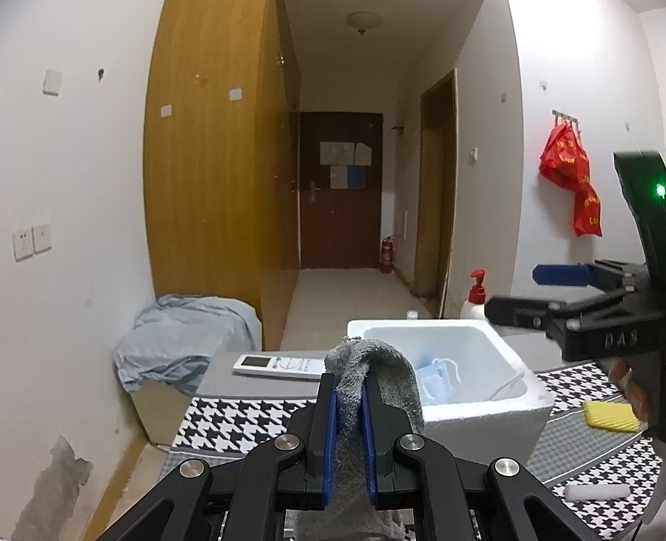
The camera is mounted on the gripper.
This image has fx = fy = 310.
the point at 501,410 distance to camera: 190 mm.
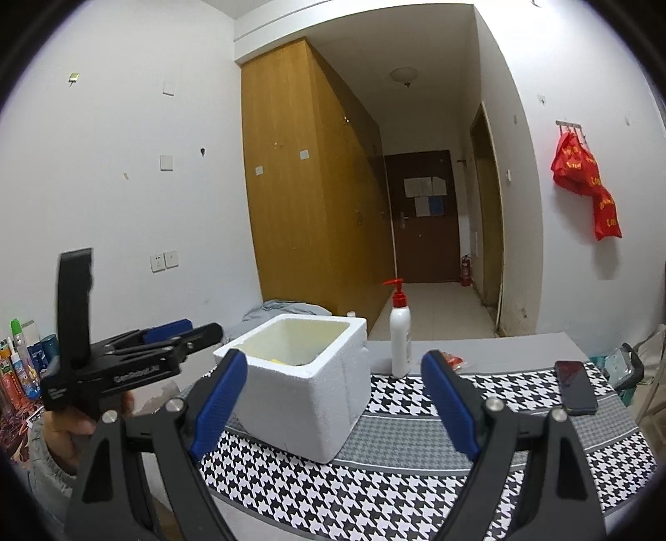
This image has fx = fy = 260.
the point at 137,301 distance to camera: 942 mm.
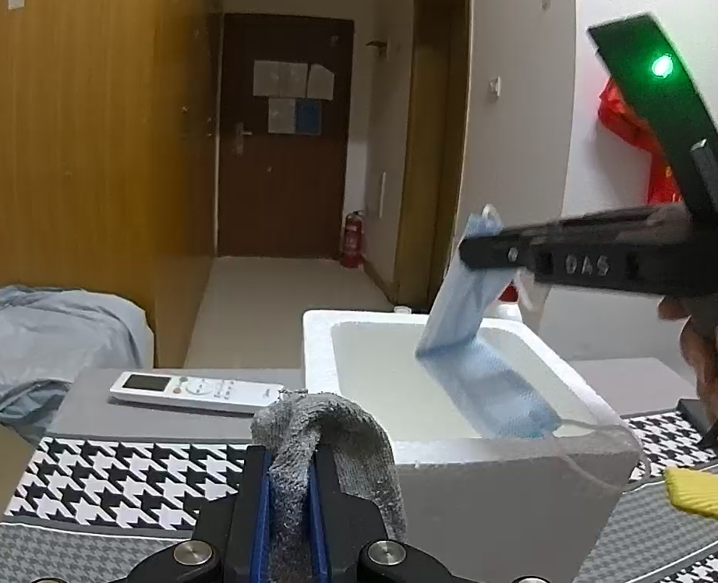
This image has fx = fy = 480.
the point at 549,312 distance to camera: 1573 mm.
